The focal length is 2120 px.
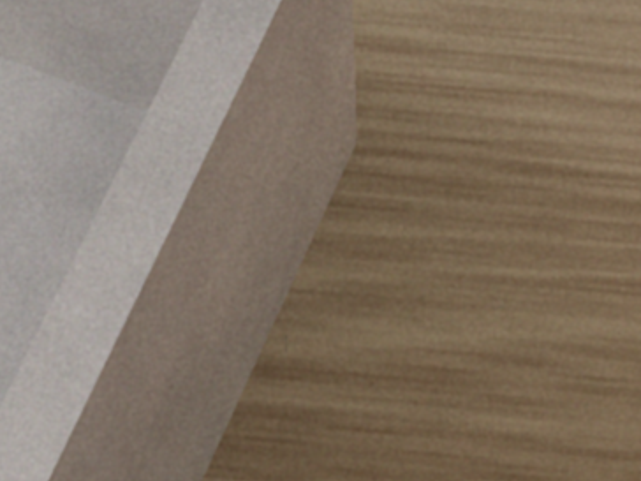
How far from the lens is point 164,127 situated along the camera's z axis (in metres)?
0.367

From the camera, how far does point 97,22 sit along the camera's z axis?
18.24 inches

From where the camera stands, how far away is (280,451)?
469mm

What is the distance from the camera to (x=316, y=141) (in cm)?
45.1

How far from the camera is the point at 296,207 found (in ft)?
1.499

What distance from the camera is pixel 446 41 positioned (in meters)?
0.506

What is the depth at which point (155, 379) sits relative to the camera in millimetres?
390
